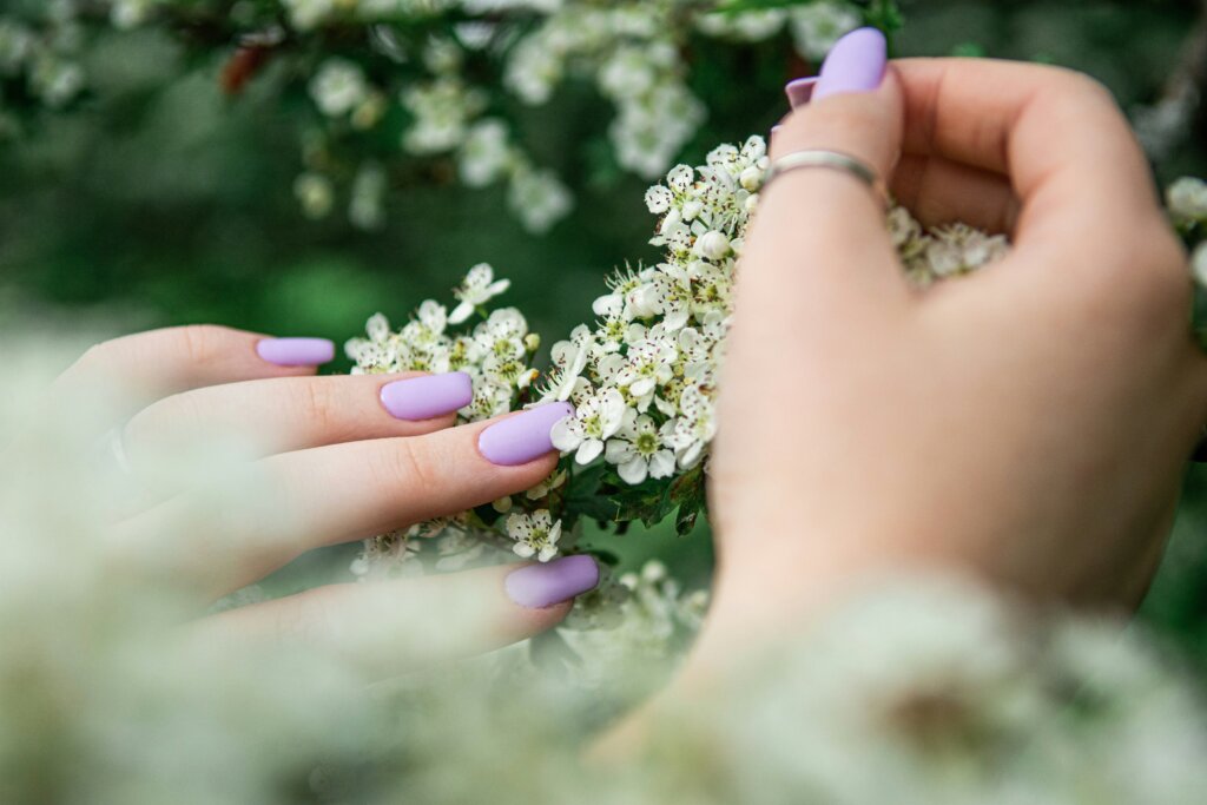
How long is the silver ring near (828,164) please?
Answer: approx. 2.0 cm
